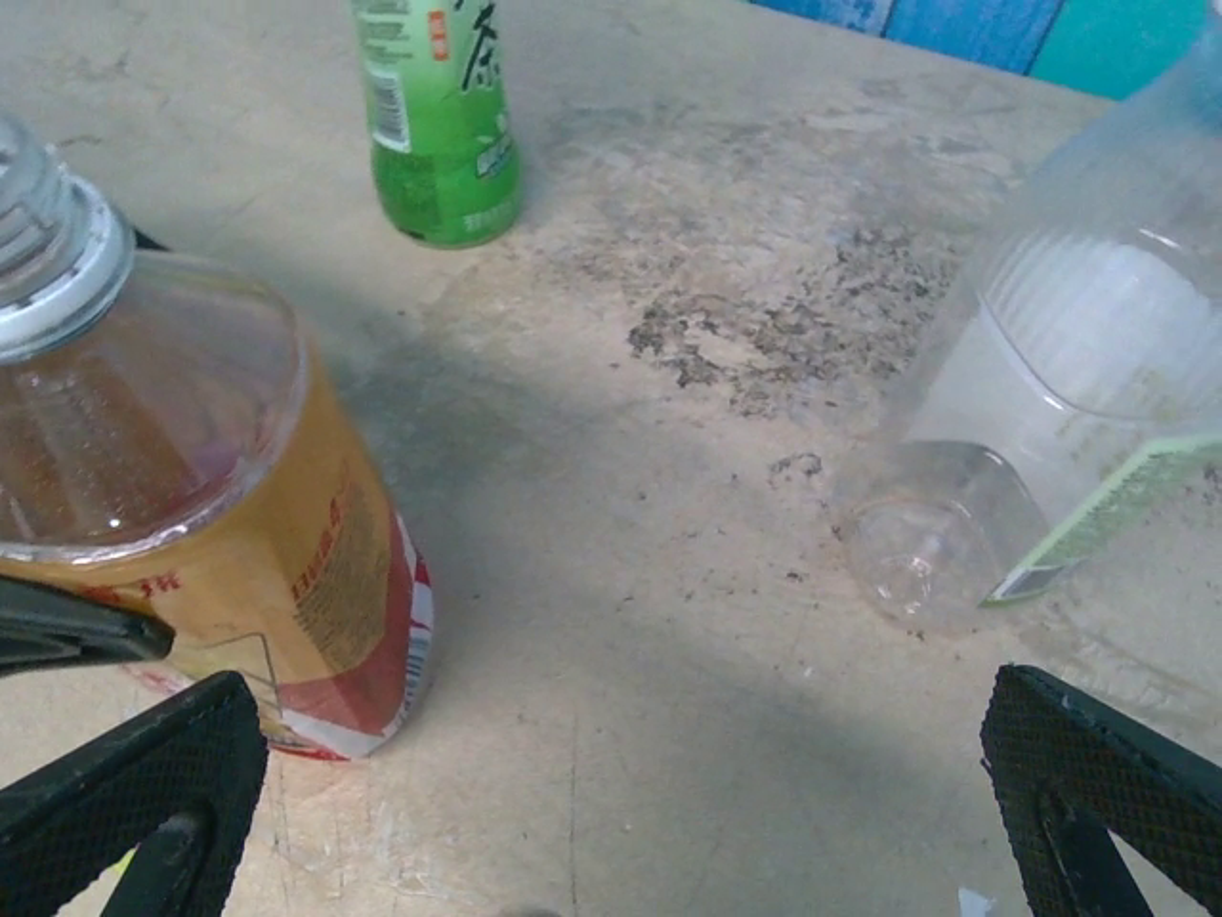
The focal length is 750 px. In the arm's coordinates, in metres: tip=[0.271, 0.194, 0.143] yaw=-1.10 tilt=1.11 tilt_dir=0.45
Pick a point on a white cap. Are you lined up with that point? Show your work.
White cap: at (65, 243)
Where the gripper would land, going straight down: (609, 865)
Gap right in the picture ≈ -0.075 m
Gap up in the picture ≈ 0.049 m
Picture right, in the arm's axes = (cos(yaw), sin(yaw)) = (cos(-1.10), sin(-1.10)) = (0.454, -0.891)
Picture up, in the arm's axes = (-sin(yaw), cos(yaw)) = (0.891, 0.454)
Move = gap right × picture right + gap up × picture up = -0.075 × (0.454, -0.891) + 0.049 × (0.891, 0.454) = (0.010, 0.089) m
Goal = tip + move = (0.271, 0.194) + (0.010, 0.089) = (0.281, 0.283) m
Length of the move = √(0.010² + 0.089²) = 0.090 m
Lined up (within 0.02 m)? 0.090 ≥ 0.02, so no
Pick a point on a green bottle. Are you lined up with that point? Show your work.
Green bottle: at (447, 167)
Where the gripper would land, going straight down: (609, 865)
Gap right in the picture ≈ -0.072 m
Gap up in the picture ≈ 0.257 m
Picture right, in the arm's axes = (cos(yaw), sin(yaw)) = (cos(-1.10), sin(-1.10)) = (0.454, -0.891)
Picture up, in the arm's axes = (-sin(yaw), cos(yaw)) = (0.891, 0.454)
Move = gap right × picture right + gap up × picture up = -0.072 × (0.454, -0.891) + 0.257 × (0.891, 0.454) = (0.196, 0.181) m
Goal = tip + move = (0.271, 0.194) + (0.196, 0.181) = (0.467, 0.375) m
Length of the move = √(0.196² + 0.181²) = 0.267 m
Lined up (within 0.02 m)? 0.267 ≥ 0.02, so no
